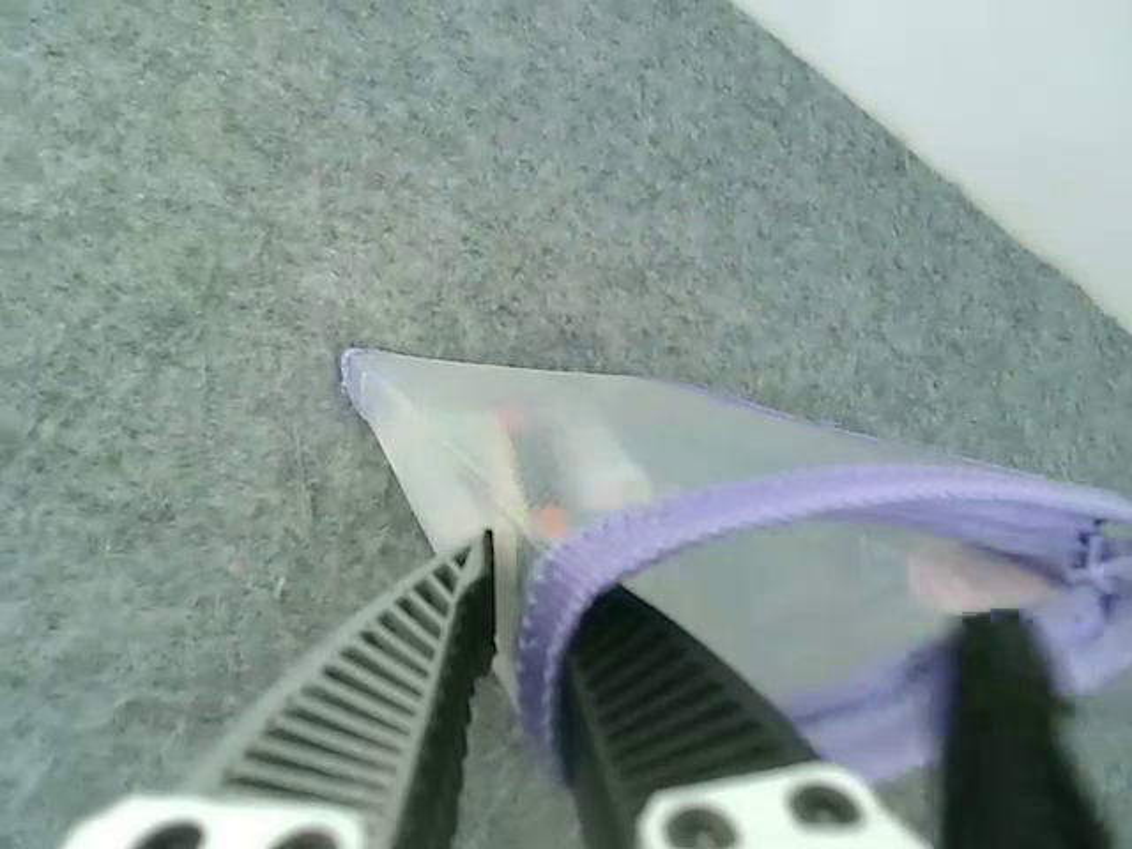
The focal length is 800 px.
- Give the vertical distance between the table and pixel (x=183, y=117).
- It's 0 mm up.
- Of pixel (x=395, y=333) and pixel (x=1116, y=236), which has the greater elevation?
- It's pixel (x=1116, y=236).
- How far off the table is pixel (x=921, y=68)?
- Its height is 40 mm.
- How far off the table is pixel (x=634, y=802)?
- It's 212 mm up.
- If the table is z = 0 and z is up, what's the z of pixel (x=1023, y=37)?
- Its height is 85 mm.
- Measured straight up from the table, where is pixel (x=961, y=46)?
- It's 62 mm up.
